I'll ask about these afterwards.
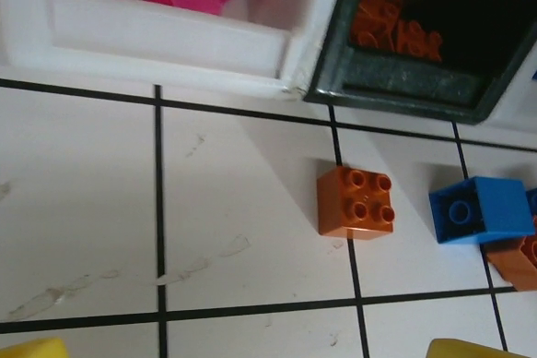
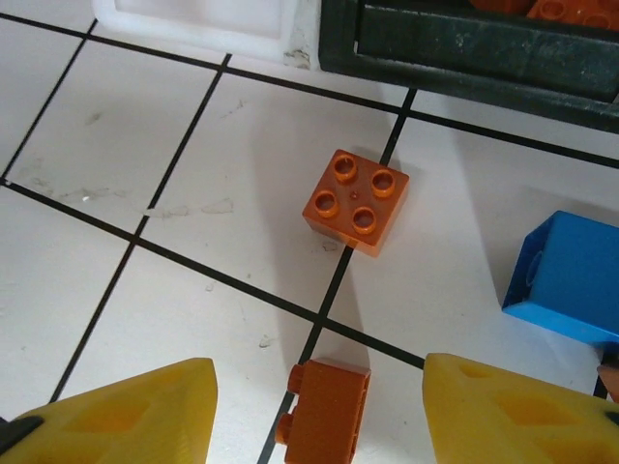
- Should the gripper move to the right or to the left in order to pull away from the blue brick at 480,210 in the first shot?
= left
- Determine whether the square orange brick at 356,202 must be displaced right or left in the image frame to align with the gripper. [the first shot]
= left
